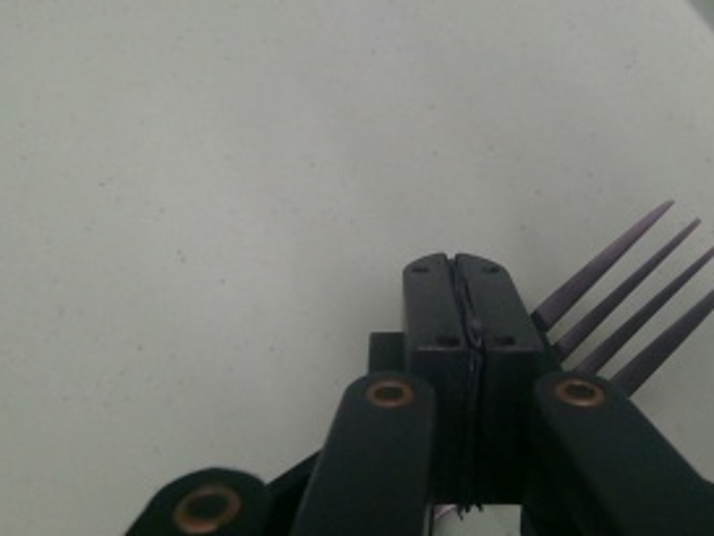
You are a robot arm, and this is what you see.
what's the real distance the fork at (652, 309) to the tray at (173, 150)
A rough figure will do. Answer: 109 mm
what's the real distance the point at (19, 58) to the point at (77, 22)
A rough figure will do. Answer: 17 mm
what's the real distance the point at (35, 364) to the point at (673, 430)
A rough figure will do. Answer: 126 mm
what's the real distance the point at (521, 158) to the point at (341, 77)
A rough figure will do. Answer: 48 mm
Could you check which is nearer to the camera, the point at (673, 430) or the point at (341, 77)? Answer: the point at (673, 430)
